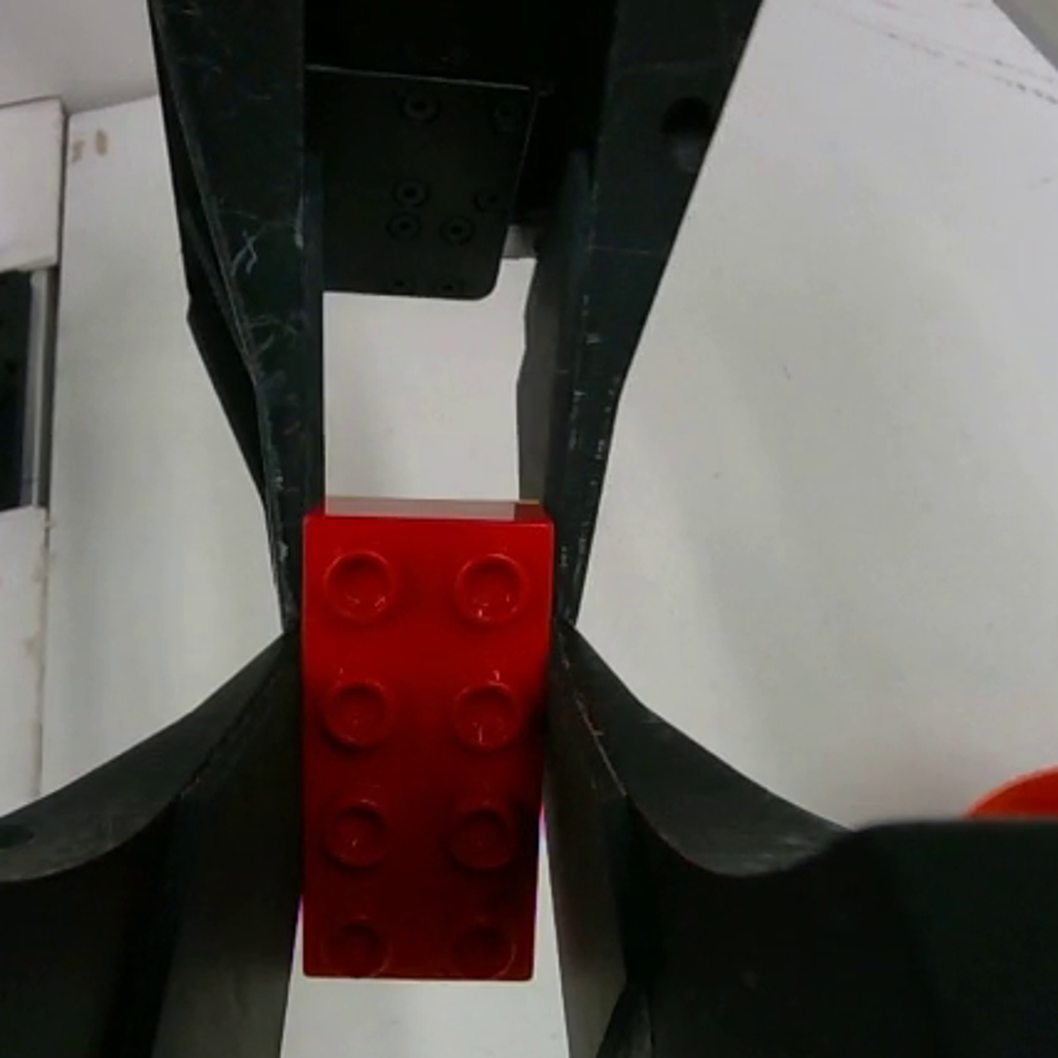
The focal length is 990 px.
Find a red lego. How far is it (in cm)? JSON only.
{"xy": [428, 594], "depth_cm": 12.4}
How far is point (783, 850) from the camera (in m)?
0.066
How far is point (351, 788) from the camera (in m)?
0.126
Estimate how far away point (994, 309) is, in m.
0.558
